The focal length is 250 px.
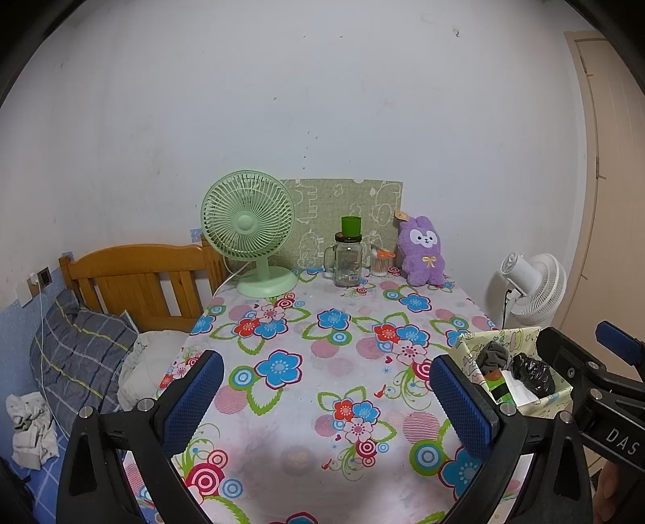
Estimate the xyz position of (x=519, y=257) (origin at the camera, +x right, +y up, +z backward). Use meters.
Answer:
(0.672, 0.083, -0.662)

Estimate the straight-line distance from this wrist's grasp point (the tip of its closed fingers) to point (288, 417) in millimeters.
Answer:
255

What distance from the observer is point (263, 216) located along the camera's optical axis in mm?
509

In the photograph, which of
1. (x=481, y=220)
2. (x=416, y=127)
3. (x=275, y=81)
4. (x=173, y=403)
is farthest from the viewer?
(x=481, y=220)

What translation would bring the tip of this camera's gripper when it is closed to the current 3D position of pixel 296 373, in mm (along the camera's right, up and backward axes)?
(-48, -121, -270)

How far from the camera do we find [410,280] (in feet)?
2.25

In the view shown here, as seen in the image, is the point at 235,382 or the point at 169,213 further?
the point at 169,213

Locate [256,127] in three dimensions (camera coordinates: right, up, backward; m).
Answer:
(-0.201, 0.451, -0.606)

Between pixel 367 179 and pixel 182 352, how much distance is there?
670 mm

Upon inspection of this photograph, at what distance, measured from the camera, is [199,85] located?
515 millimetres

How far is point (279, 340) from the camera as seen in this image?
481mm

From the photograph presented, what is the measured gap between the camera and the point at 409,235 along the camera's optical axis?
697 millimetres

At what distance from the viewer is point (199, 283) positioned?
800 millimetres

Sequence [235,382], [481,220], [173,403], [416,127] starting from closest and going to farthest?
[173,403] → [235,382] → [416,127] → [481,220]

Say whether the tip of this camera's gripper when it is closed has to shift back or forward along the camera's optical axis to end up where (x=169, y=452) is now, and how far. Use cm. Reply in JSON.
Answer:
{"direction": "back", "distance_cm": 7.6}

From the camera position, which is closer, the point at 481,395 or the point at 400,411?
the point at 481,395

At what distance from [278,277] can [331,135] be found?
0.44 metres

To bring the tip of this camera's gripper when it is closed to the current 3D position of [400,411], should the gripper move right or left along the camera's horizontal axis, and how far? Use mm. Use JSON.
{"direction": "right", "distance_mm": 113}

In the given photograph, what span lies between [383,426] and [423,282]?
47.3 centimetres

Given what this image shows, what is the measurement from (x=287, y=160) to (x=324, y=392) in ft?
2.02

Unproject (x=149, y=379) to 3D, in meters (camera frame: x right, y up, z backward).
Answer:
(-0.418, -0.232, -0.448)

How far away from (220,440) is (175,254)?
65.0cm

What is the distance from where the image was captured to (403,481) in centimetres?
21.9

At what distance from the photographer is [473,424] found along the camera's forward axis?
0.07m

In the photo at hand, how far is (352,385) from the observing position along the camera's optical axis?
14.73 inches

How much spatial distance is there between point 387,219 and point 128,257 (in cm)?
93.1

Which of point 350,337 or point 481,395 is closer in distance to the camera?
point 481,395
